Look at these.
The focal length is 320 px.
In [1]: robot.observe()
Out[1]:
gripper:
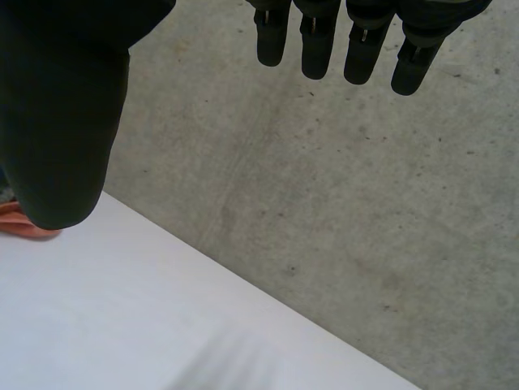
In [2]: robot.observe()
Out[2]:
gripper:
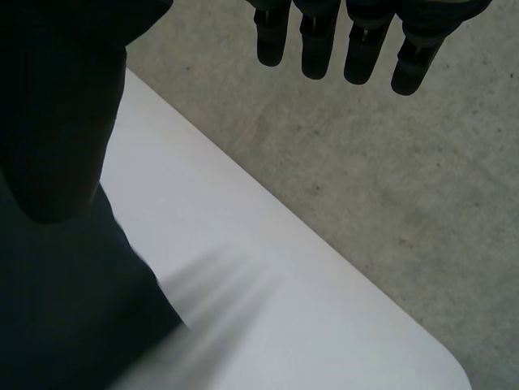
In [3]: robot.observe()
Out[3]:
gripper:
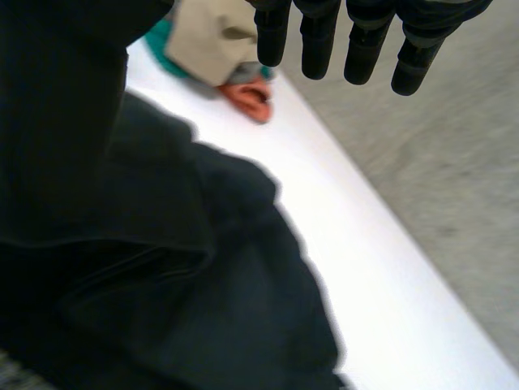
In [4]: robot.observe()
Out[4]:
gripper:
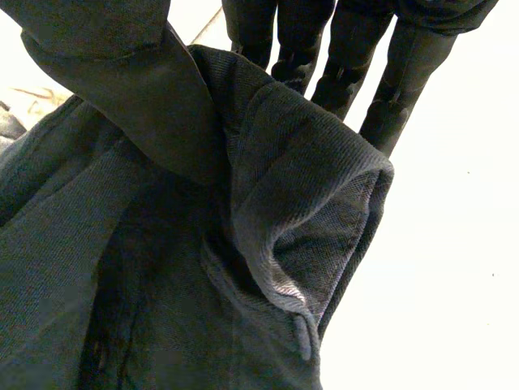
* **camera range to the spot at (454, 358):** 60.1 cm
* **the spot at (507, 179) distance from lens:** 62.2 cm
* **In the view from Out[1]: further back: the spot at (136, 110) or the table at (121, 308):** the spot at (136, 110)
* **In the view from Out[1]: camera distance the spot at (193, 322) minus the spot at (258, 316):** -11.3 cm
